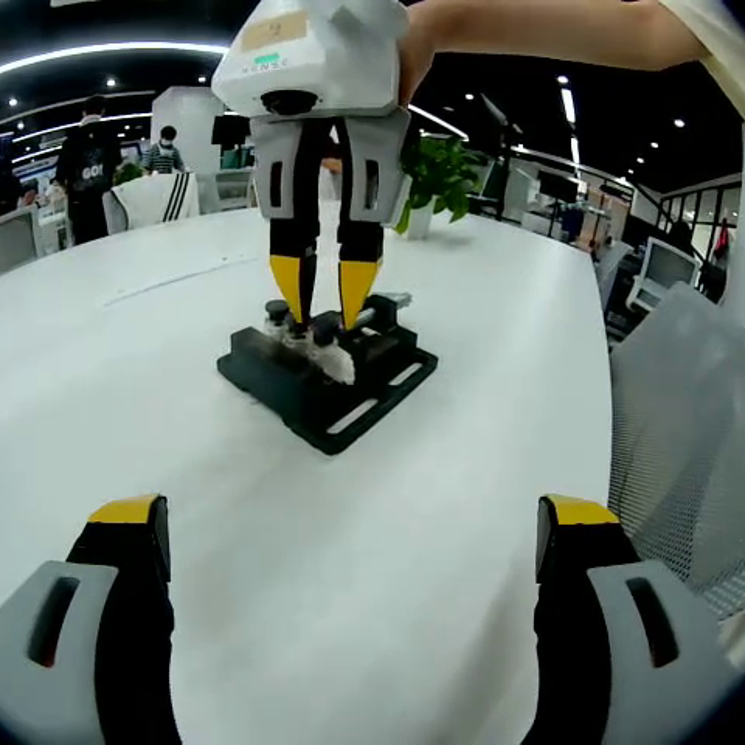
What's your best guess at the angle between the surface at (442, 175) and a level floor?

83°.

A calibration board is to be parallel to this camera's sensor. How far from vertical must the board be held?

34°.

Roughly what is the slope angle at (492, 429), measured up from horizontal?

0°.

